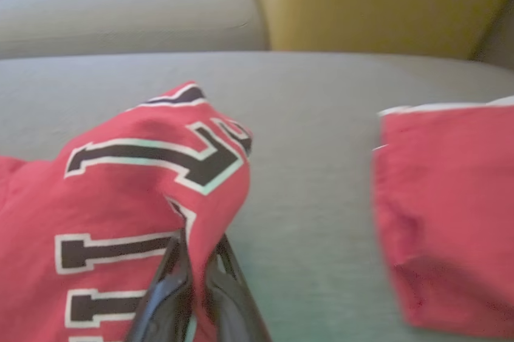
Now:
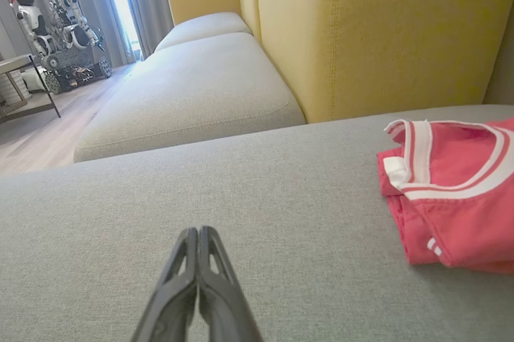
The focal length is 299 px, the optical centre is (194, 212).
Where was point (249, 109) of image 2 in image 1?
[199, 19]
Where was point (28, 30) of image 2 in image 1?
out of view
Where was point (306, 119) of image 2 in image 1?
[268, 44]
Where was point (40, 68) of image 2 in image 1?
out of view
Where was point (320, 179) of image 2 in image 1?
[259, 138]
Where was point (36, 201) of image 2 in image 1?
out of view
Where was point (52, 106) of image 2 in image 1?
out of view
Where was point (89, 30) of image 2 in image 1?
out of view
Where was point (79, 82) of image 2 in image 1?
out of view
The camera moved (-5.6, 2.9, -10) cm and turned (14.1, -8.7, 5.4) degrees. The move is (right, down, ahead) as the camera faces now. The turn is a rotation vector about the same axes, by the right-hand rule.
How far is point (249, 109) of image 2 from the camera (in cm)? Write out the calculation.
In image 1: (199, 19)
Lens distortion: small
With the camera's turn undone = (199, 19) rotated by (-14.1, 8.7, -5.4) degrees = (229, 108)
Shift in x = 229 − 249 = -20 px
Pixels from centre = 229 − 194 = 35 px
Depth = (focal length × move right − pixels from centre × move ahead) ÷ shift = (299 × (-5.6) − 35 × (-10)) ÷ (-20) = (-1674.4 − (-350)) ÷ (-20) = -1324.4 ÷ (-20) = 66.2 cm
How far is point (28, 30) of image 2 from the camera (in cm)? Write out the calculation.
In image 1: out of view, so can't triangulate
Estimated depth ≈ 317.7 cm
